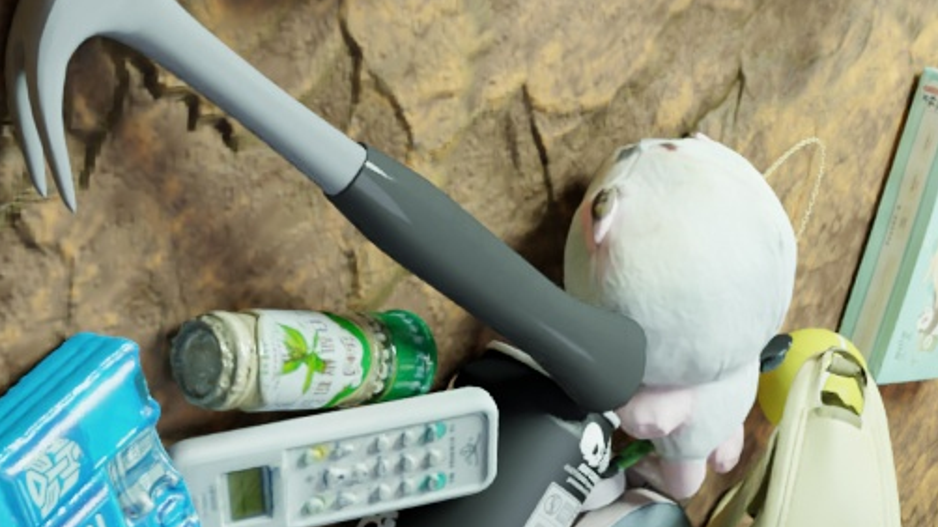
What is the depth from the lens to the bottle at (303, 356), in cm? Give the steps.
Edge pixels: (167, 361), (436, 361)
Actual span parallel to the image plane: about 10.6 cm
Apparent span = 436 - 167 = 269 px
Focal length: about 1710 px
Depth = focal length * actual span / apparent span = 1710 * 10.6 / 269 = 67.4 cm
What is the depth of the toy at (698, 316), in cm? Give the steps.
Edge pixels: (679, 137), (679, 501)
Actual span parallel to the image plane: about 17.4 cm
Apparent span = 501 - 137 = 364 px
Depth = focal length * actual span / apparent span = 1710 * 17.4 / 364 = 81.7 cm
